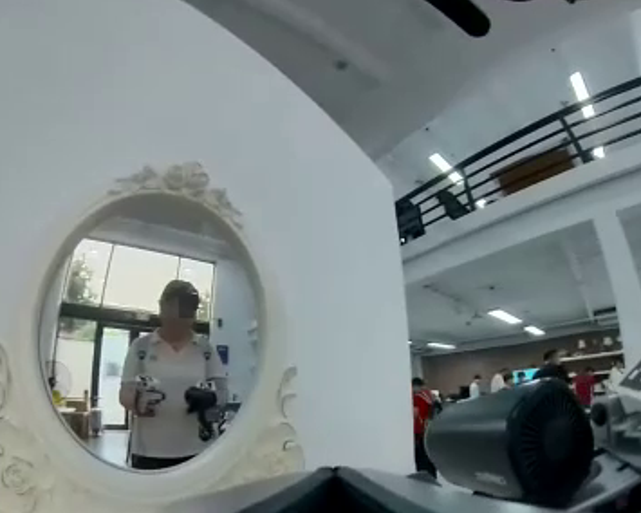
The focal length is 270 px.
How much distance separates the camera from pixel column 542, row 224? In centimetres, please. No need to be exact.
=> About 199 centimetres
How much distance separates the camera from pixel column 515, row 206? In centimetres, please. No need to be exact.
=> About 217 centimetres
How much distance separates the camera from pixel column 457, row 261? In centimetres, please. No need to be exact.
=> About 262 centimetres
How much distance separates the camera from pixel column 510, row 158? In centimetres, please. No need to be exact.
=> About 260 centimetres
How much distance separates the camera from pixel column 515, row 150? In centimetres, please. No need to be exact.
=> About 256 centimetres
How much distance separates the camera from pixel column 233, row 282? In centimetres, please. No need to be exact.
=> About 62 centimetres
